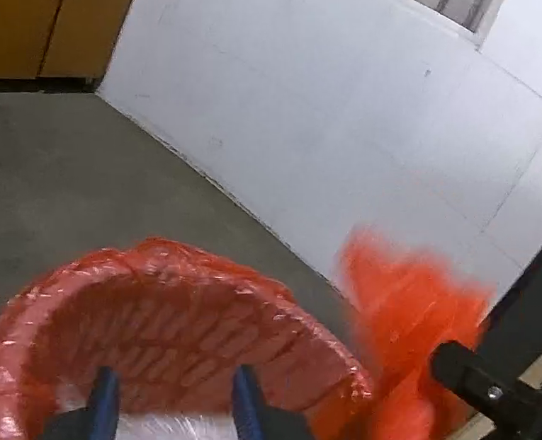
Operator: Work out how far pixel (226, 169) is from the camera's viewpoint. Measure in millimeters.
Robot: 1685
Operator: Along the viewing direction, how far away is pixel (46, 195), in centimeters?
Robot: 114.7
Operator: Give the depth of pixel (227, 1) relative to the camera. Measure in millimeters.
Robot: 1565
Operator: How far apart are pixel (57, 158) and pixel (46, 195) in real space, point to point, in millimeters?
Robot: 253
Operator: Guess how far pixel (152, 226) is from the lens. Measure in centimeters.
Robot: 127.3
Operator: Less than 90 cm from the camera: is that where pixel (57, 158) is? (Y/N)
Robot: N
